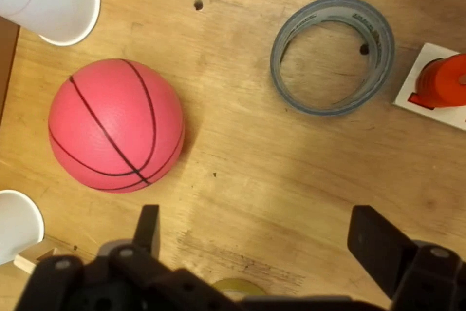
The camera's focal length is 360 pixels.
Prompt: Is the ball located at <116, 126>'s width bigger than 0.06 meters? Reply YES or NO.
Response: YES

